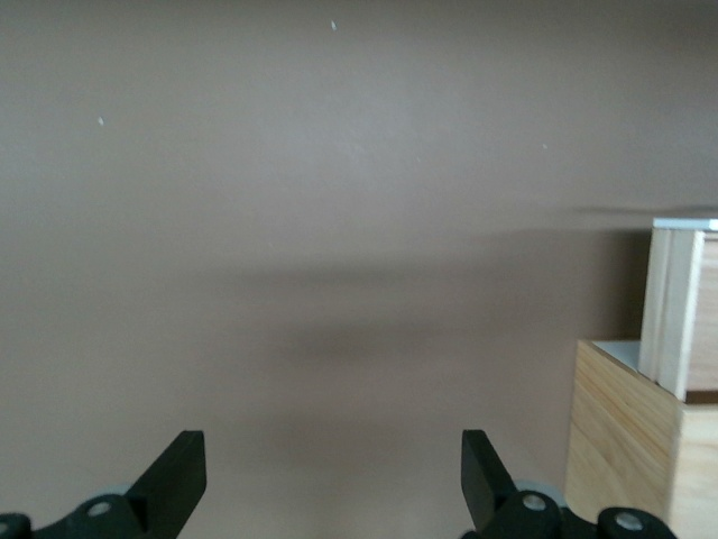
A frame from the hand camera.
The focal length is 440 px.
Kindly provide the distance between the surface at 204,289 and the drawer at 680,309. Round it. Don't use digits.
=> Twenty-two inches
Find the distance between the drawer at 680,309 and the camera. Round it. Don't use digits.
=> Eighteen inches
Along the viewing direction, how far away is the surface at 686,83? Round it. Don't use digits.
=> Twenty-one inches
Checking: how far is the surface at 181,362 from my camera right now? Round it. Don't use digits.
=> Twenty-four inches
